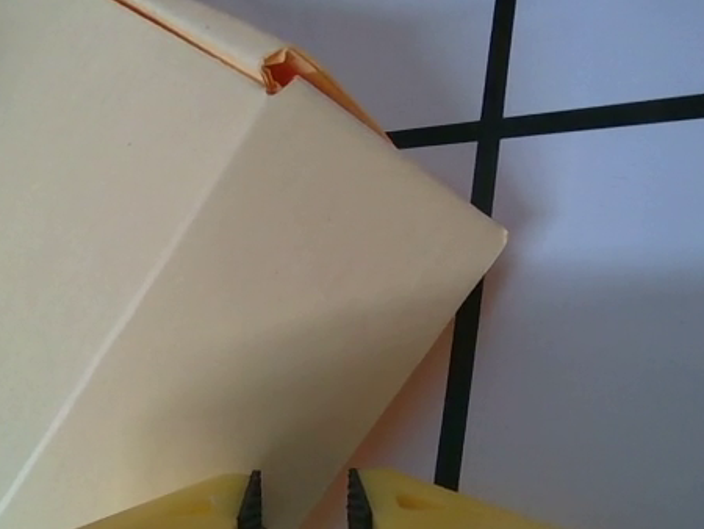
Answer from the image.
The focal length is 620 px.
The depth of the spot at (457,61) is 12 centimetres.
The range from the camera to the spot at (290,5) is 15 centimetres.
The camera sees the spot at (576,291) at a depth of 10 centimetres.
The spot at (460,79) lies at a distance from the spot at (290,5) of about 5 centimetres.
